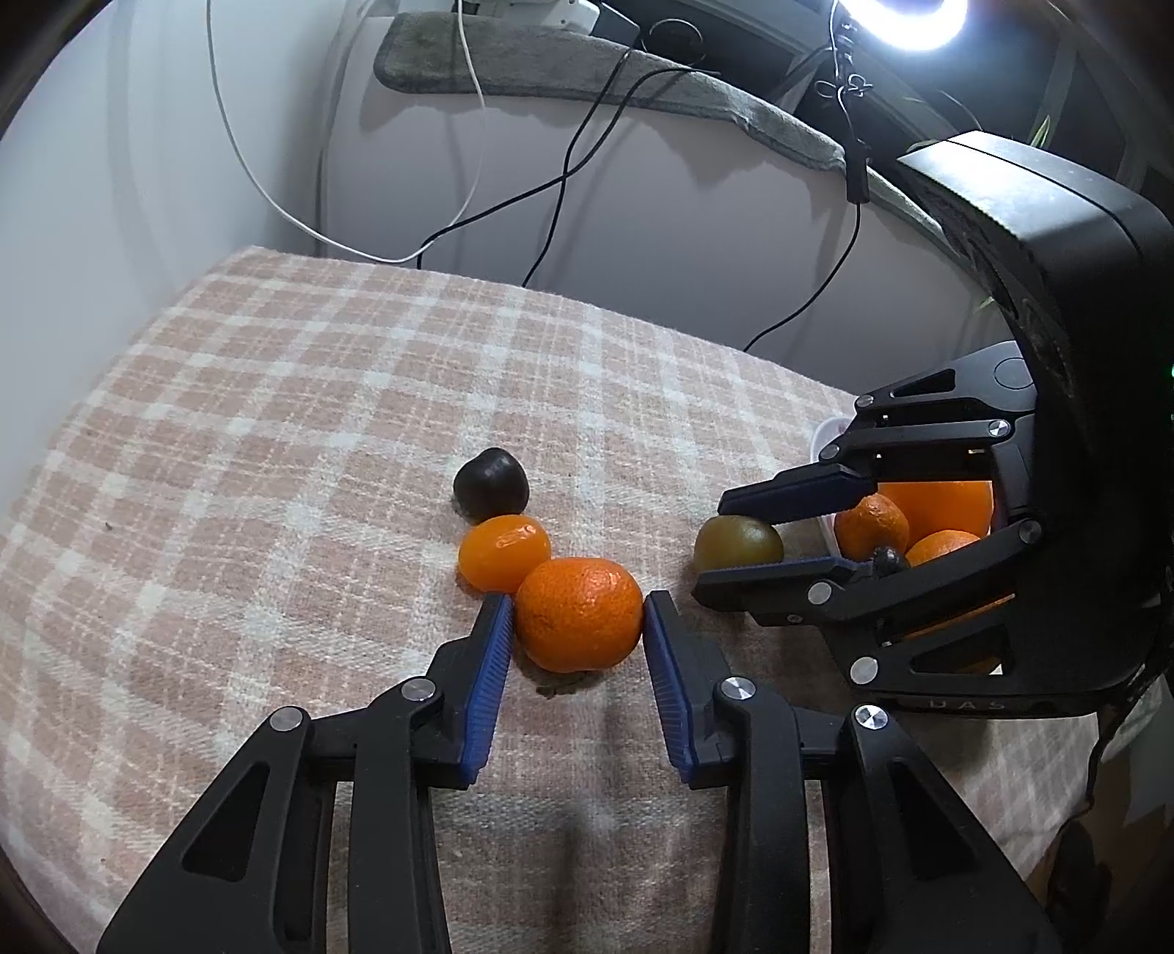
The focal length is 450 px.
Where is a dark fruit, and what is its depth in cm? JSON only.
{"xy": [491, 483], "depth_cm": 14.5}
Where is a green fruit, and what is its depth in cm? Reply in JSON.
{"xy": [737, 541], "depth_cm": 14.6}
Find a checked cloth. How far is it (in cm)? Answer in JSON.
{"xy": [292, 439], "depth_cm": 14.7}
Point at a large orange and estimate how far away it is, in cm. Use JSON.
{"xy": [578, 611], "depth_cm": 11.0}
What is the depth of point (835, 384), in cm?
51.3
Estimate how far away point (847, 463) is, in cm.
13.5
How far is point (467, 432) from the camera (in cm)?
17.7
